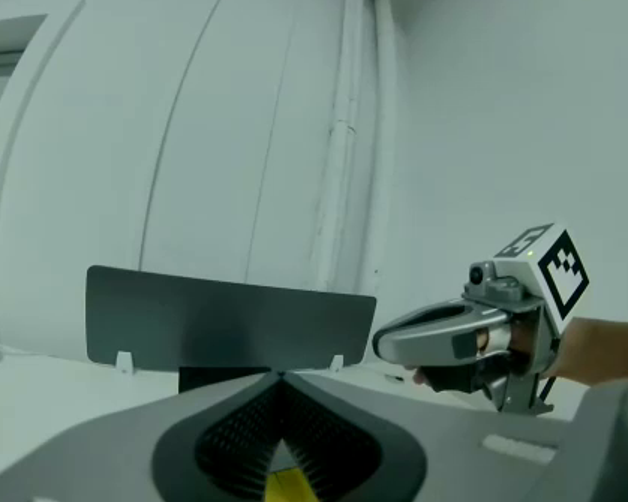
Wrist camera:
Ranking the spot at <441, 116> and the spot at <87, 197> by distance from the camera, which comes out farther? the spot at <441, 116>
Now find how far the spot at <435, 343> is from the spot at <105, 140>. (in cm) 78.4 centimeters
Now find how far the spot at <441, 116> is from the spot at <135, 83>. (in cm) 114.6 centimeters
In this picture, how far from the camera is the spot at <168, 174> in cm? 52.3 centimeters
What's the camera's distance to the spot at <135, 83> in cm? 44.4 centimeters
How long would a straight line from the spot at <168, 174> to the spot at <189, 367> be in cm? 49.6 centimeters
